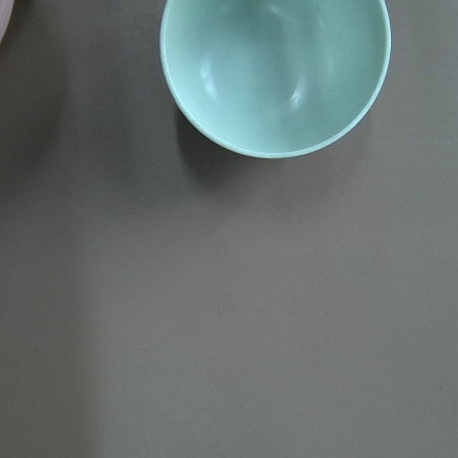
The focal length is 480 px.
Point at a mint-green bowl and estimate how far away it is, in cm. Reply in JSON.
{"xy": [275, 78], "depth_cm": 33.7}
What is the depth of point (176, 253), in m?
0.348
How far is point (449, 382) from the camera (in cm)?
35.7
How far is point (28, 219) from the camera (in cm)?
34.5
